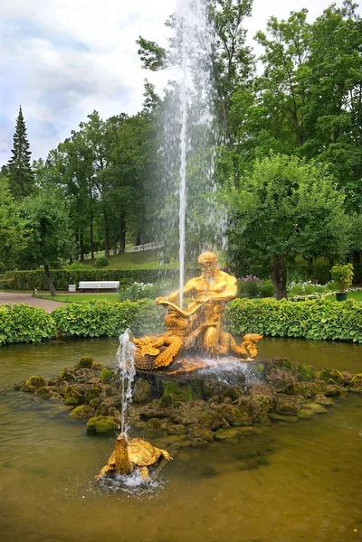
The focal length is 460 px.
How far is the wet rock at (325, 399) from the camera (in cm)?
759.0
